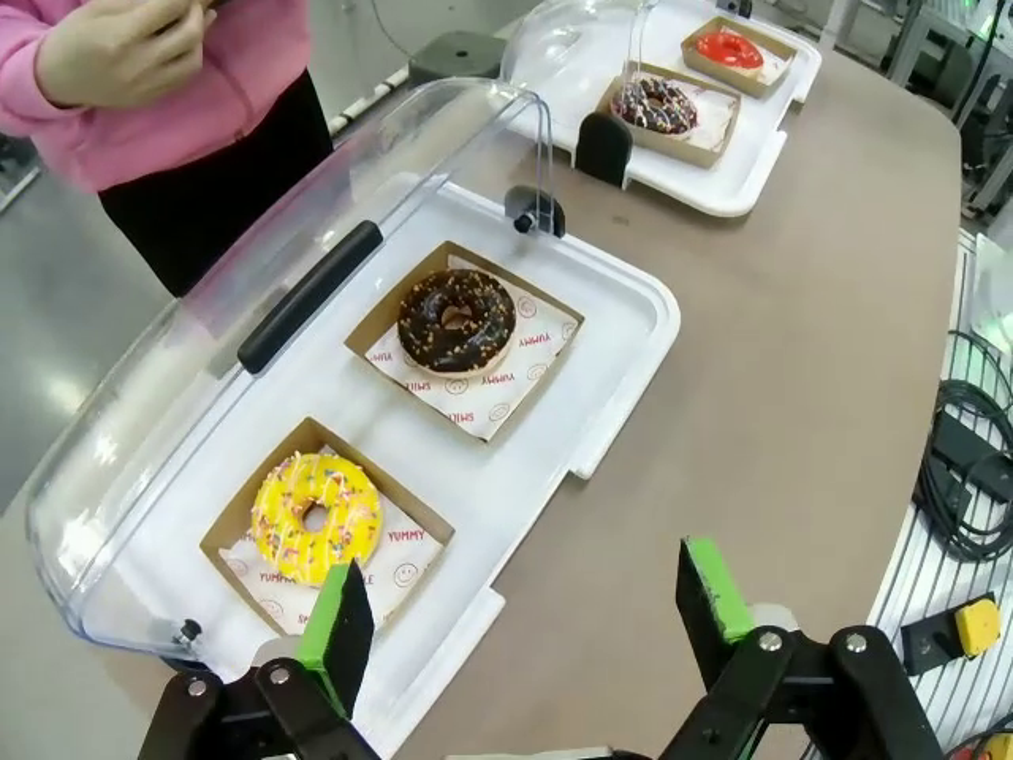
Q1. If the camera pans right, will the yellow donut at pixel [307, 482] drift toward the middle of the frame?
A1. no

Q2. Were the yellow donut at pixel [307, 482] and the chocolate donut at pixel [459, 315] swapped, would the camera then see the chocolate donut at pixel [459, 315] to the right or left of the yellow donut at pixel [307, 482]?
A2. left

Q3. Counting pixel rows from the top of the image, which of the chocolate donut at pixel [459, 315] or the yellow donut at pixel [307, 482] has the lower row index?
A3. the chocolate donut

